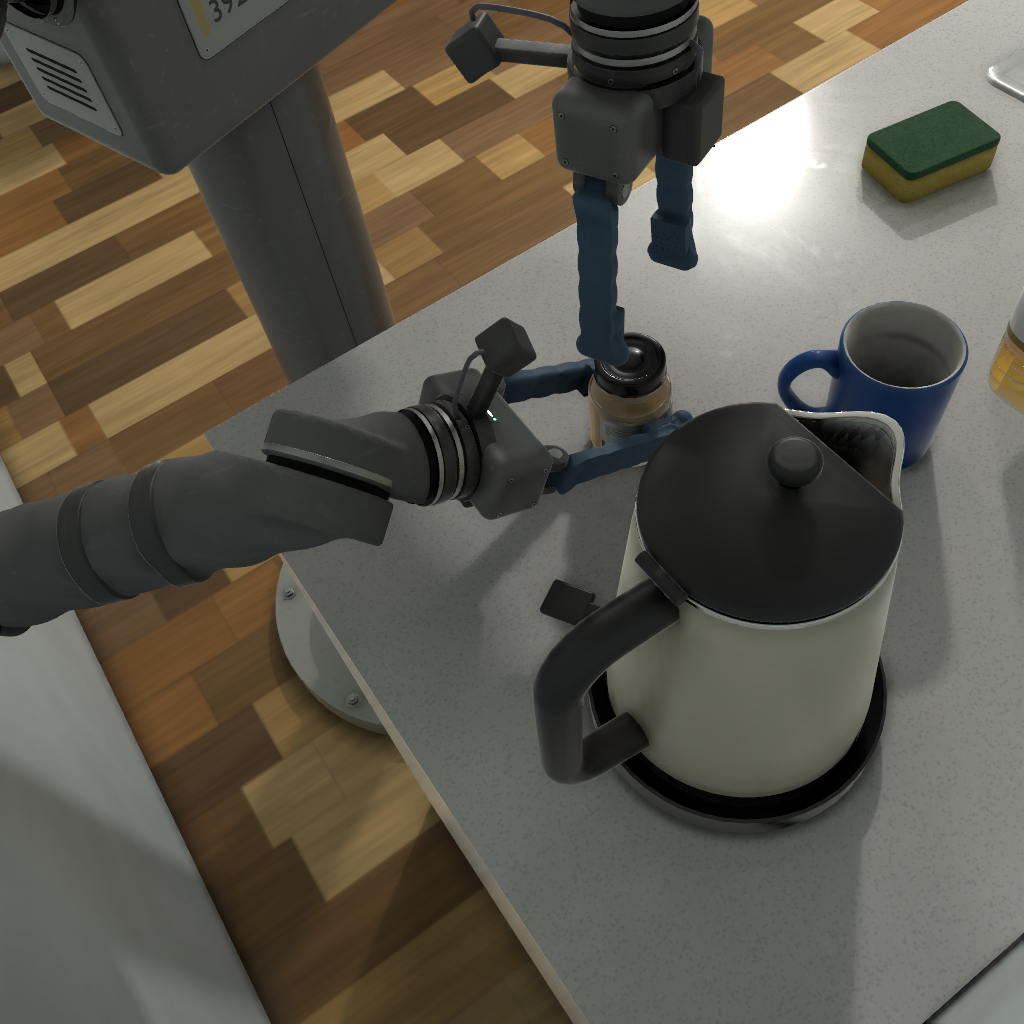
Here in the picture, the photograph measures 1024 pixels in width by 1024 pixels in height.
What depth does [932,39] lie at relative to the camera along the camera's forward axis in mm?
964

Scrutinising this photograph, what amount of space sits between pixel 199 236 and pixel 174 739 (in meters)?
1.269

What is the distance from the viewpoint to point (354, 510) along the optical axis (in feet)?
1.788

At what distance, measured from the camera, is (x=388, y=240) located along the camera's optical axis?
2253 millimetres

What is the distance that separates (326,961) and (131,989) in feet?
1.577

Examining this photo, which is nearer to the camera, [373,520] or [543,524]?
[373,520]

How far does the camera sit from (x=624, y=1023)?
52.7 centimetres

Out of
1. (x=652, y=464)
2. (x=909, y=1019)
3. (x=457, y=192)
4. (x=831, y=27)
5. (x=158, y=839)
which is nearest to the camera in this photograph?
(x=652, y=464)

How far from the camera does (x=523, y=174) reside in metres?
2.328

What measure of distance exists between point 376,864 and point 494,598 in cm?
95.8

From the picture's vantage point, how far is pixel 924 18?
248.7 cm

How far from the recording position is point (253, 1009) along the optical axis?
1.342m

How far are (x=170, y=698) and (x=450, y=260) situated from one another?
1.120m

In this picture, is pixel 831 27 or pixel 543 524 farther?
pixel 831 27

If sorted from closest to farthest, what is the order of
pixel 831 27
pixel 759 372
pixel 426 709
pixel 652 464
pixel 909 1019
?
pixel 652 464 < pixel 909 1019 < pixel 426 709 < pixel 759 372 < pixel 831 27

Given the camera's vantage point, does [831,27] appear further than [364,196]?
Yes

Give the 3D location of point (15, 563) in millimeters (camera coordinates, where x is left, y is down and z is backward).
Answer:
(294, 31, -579)

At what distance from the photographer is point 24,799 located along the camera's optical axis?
3.347 feet

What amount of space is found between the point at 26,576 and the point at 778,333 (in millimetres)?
569

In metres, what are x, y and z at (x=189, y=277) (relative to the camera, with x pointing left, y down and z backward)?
(0.747, -0.543, -2.260)

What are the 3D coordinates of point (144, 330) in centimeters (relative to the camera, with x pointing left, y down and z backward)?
(82.1, -40.6, -218.0)

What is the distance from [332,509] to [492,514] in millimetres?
114

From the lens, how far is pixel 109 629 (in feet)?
5.792
